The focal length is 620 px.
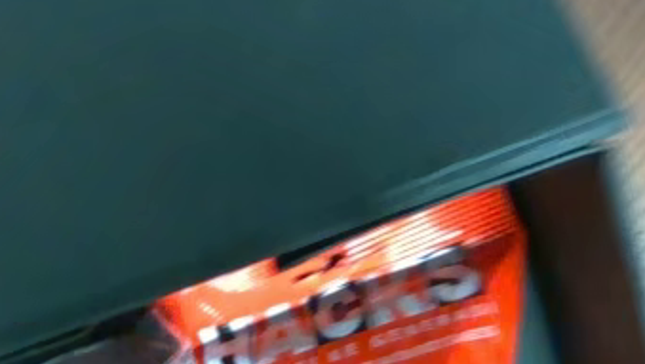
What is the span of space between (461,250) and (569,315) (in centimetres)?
4.2

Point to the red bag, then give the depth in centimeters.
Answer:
(375, 355), 17.8 centimeters

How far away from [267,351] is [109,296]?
0.234 ft

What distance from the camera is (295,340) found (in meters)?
0.185

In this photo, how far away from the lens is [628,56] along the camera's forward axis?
0.210 m

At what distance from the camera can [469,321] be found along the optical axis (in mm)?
180

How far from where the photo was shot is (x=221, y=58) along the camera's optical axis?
0.438 feet

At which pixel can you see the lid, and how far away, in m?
[90, 124], 0.135 m

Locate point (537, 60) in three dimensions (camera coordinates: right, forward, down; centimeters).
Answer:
(4.4, 12.8, -2.5)

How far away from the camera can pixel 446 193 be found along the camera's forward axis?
12.7 cm

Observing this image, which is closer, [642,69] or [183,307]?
[183,307]

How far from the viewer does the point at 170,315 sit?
0.186 meters

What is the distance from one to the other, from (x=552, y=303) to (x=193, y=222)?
0.135 metres

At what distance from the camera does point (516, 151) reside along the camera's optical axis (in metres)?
0.127

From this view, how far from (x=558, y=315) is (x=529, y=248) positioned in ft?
0.079

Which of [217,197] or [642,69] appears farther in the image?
[642,69]

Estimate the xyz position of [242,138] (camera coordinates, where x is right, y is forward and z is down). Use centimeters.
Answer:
(-1.7, 13.0, -0.9)

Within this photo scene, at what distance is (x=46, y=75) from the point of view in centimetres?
13.9

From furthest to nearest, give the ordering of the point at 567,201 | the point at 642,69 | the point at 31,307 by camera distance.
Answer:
1. the point at 642,69
2. the point at 567,201
3. the point at 31,307
